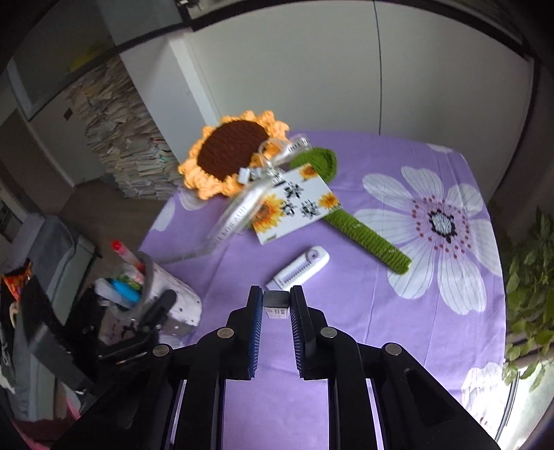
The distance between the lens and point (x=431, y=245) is 0.219 m.
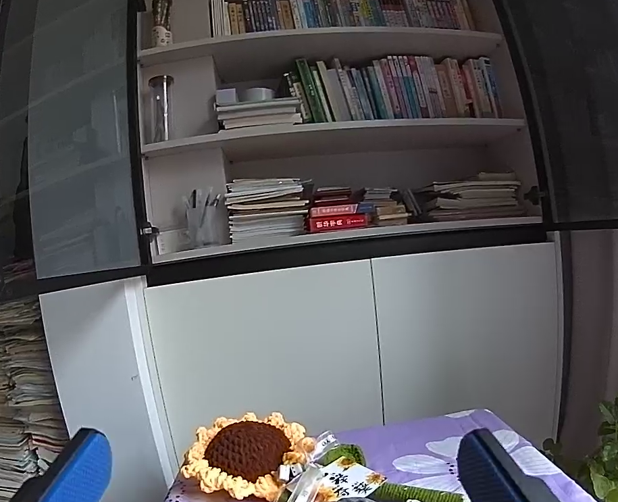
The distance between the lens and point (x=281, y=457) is 0.541 m.
